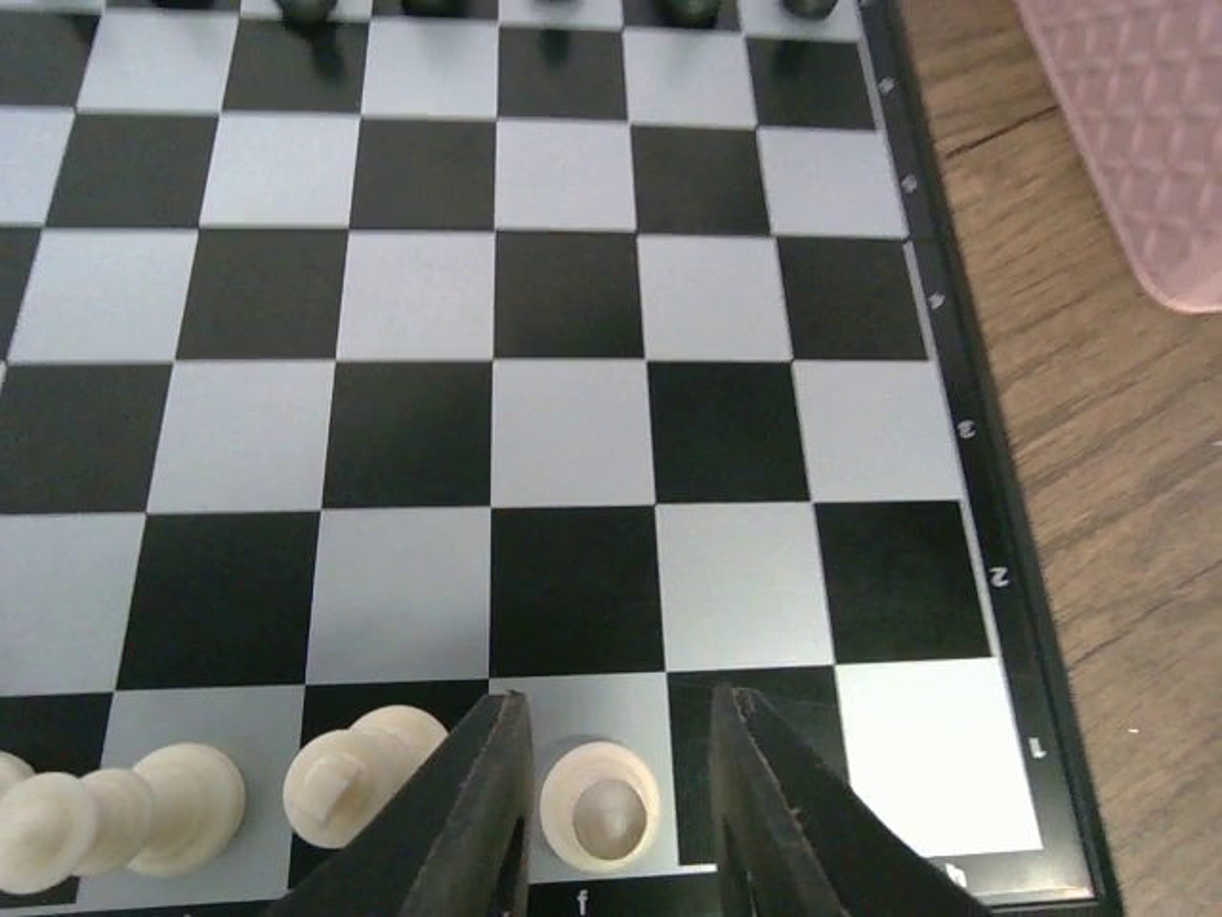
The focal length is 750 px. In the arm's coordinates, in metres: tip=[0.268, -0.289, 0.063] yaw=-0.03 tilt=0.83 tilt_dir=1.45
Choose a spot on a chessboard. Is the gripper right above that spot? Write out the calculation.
Chessboard: pixel (516, 344)
Spot straight below the gripper: (605, 746)
Offset right in the picture ≈ -0.018 m
Offset up in the picture ≈ 0.078 m
Picture right, in the arm's axes = (cos(yaw), sin(yaw)) = (cos(-0.03), sin(-0.03)) = (1.000, -0.030)
Picture up, in the arm's axes = (-sin(yaw), cos(yaw)) = (0.030, 1.000)
Move = offset right × picture right + offset up × picture up = -0.018 × (1.000, -0.030) + 0.078 × (0.030, 1.000) = (-0.016, 0.079) m
Goal = tip + move = (0.268, -0.289) + (-0.016, 0.079) = (0.252, -0.210) m
Distance to move = √((-0.016)² + 0.079²) = 0.081 m
Lined up (within 0.02 m)? 0.081 ≥ 0.02, so no
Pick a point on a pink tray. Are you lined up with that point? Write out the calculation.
Pink tray: pixel (1135, 65)
Spot straight below the gripper: (605, 746)
Offset right in the picture ≈ 0.135 m
Offset up in the picture ≈ 0.160 m
Picture right, in the arm's axes = (cos(yaw), sin(yaw)) = (cos(-0.03), sin(-0.03)) = (1.000, -0.030)
Picture up, in the arm's axes = (-sin(yaw), cos(yaw)) = (0.030, 1.000)
Move = offset right × picture right + offset up × picture up = 0.135 × (1.000, -0.030) + 0.160 × (0.030, 1.000) = (0.140, 0.156) m
Goal = tip + move = (0.268, -0.289) + (0.140, 0.156) = (0.408, -0.133) m
Distance to move = √(0.140² + 0.156²) = 0.210 m
Lined up (within 0.02 m)? 0.210 ≥ 0.02, so no
